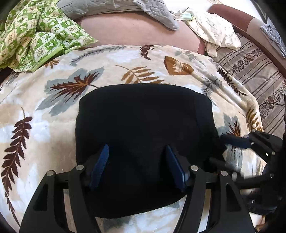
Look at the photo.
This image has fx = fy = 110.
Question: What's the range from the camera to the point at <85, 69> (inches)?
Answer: Roughly 9.0in

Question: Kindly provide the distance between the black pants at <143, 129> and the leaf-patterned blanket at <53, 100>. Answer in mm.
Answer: Roughly 175mm

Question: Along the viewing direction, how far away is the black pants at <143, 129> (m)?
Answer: Roughly 0.125m

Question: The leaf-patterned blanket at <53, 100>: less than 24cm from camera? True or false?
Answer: True

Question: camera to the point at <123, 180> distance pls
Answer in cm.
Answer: Roughly 9.7cm

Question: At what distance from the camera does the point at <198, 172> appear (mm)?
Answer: Roughly 64mm

